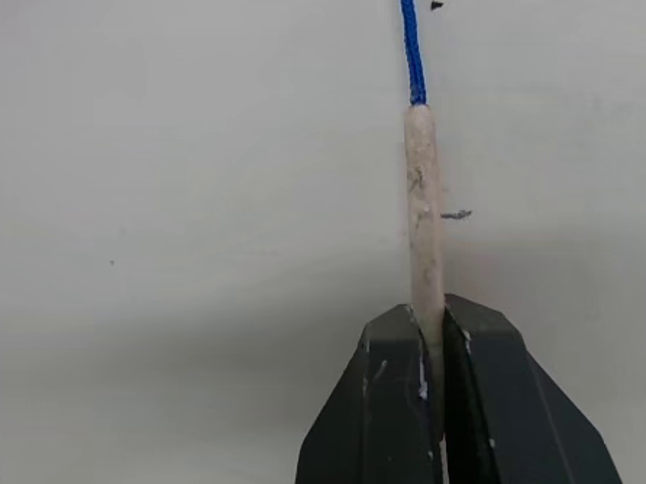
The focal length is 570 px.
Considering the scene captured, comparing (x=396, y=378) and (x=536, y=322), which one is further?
(x=536, y=322)

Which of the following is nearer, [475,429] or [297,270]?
[475,429]

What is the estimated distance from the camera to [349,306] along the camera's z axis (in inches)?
4.02

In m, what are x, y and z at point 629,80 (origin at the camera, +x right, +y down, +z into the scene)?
(0.058, -0.031, 0.104)

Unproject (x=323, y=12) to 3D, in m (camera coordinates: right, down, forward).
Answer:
(0.000, -0.043, 0.109)

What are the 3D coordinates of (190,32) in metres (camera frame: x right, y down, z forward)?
(-0.025, -0.039, 0.111)

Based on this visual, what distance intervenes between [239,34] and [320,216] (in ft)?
0.12

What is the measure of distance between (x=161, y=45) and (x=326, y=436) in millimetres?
81

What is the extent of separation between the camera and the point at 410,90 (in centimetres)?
10.5

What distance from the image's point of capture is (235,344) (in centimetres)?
10.5

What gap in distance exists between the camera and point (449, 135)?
0.10 metres

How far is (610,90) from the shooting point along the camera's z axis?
104 millimetres

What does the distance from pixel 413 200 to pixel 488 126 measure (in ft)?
0.06

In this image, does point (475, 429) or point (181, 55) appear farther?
point (181, 55)

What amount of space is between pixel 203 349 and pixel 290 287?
0.78 inches

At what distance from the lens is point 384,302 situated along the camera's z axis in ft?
0.33

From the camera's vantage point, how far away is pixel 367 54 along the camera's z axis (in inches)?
4.21

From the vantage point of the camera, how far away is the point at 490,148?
102 millimetres

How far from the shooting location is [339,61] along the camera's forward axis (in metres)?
0.11

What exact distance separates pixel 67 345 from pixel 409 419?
0.239 feet
